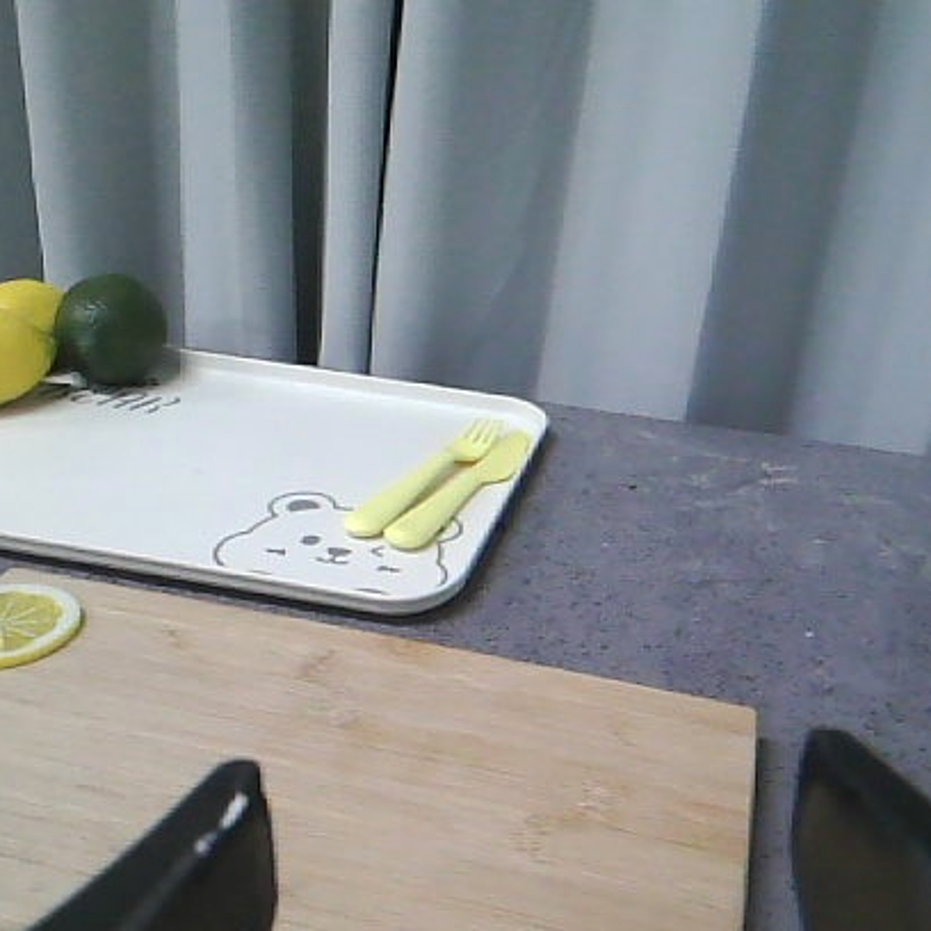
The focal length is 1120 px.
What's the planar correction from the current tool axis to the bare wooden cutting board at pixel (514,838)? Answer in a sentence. Aligning the claw with the bare wooden cutting board at pixel (514,838) in gripper coordinates takes 0.3 inches to the left and 6.1 inches down.
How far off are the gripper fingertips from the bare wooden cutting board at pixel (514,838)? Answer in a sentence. The Euclidean distance from the gripper fingertips to the bare wooden cutting board at pixel (514,838) is 10.2 inches.
